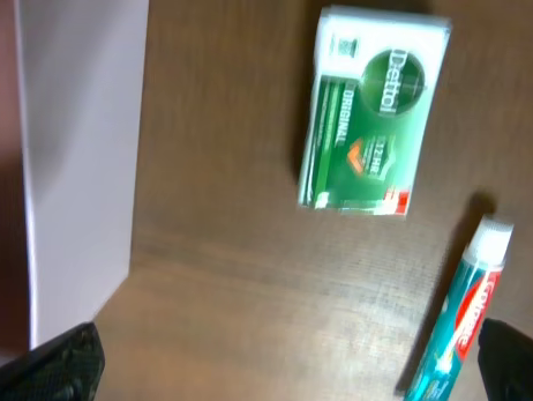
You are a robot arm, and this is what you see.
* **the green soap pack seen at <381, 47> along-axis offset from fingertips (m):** 0.103
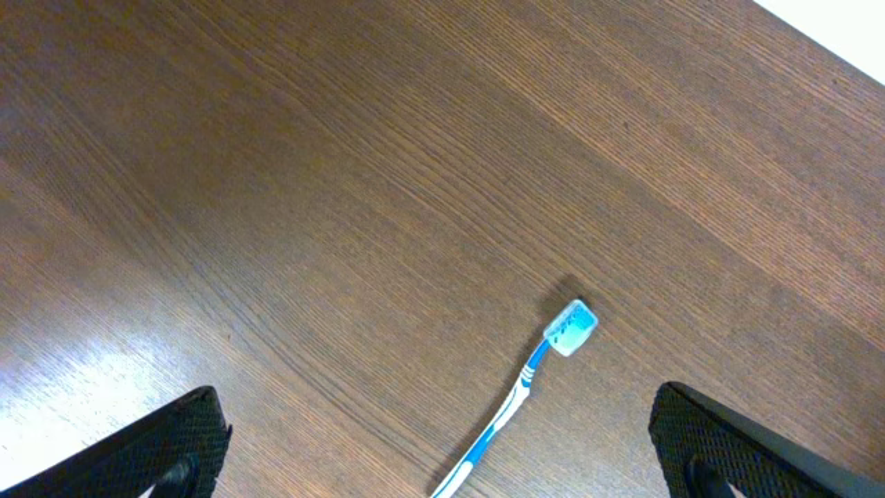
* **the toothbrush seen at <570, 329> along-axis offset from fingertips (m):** 0.189
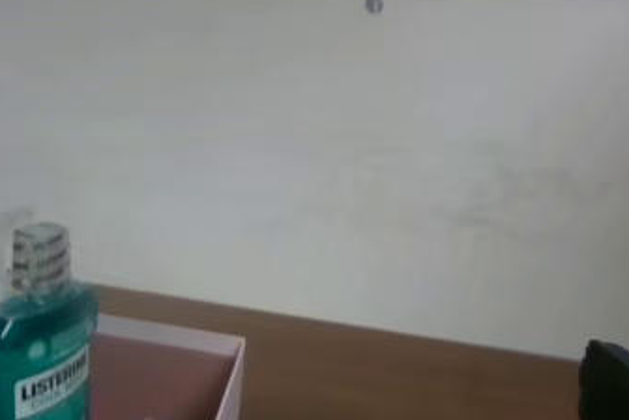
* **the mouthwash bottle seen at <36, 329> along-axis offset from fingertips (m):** 0.196
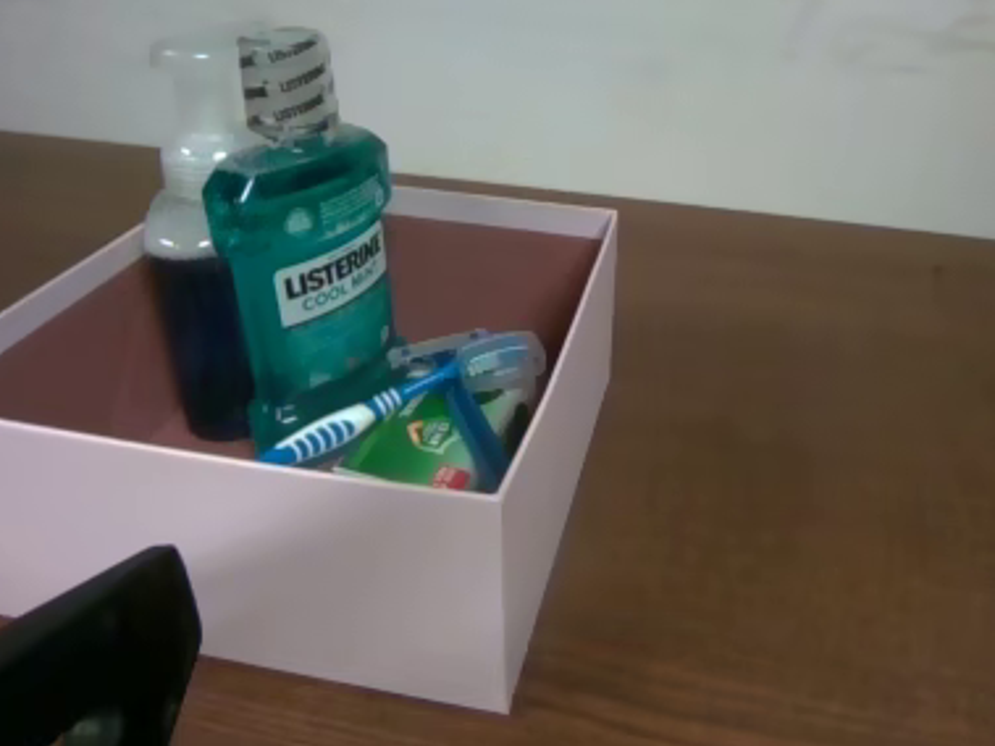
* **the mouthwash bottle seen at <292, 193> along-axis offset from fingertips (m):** 0.223
